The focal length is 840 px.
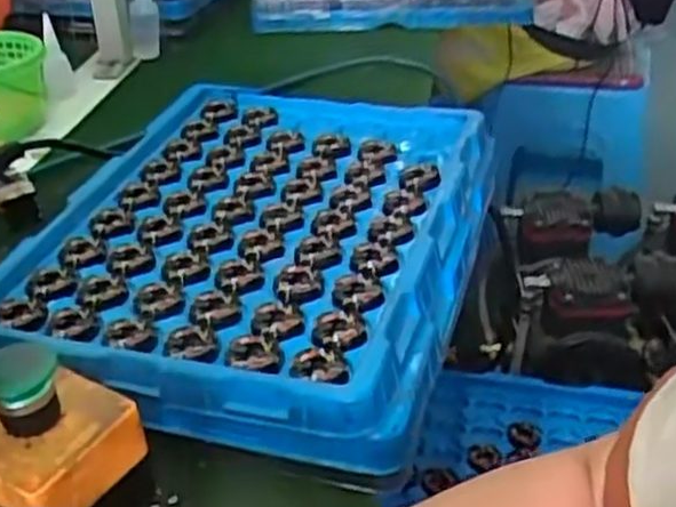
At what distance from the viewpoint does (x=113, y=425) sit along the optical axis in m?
0.405

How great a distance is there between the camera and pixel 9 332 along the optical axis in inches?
19.02

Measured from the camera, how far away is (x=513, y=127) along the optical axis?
1.577 meters

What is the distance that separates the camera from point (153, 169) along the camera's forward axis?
2.171 ft

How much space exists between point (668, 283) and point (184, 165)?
584 mm

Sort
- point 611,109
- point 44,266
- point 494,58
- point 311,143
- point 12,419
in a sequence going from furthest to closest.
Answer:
point 611,109 → point 494,58 → point 311,143 → point 44,266 → point 12,419

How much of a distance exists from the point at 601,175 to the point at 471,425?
102.1cm

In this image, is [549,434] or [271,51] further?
[271,51]

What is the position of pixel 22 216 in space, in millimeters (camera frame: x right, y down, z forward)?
(-264, -31, 689)

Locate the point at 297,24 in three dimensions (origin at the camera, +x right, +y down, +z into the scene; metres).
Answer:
(-0.053, -0.306, 1.112)

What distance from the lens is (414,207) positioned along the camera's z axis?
601 millimetres

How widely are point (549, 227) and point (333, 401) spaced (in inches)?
27.69

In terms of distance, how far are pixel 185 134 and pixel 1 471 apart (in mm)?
389

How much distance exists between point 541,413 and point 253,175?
0.432 metres

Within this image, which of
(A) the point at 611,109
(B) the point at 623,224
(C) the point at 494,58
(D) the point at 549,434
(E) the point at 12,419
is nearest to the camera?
(E) the point at 12,419

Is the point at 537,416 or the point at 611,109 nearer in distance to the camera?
the point at 537,416

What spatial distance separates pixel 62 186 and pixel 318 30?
480 mm

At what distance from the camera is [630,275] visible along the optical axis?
0.952 metres

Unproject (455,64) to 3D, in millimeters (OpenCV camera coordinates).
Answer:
(196, -316, 1400)

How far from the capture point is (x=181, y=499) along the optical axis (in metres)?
0.451

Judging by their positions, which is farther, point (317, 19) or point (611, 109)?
point (611, 109)

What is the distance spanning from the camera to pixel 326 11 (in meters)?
1.114

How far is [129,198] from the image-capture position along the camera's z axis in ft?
2.053
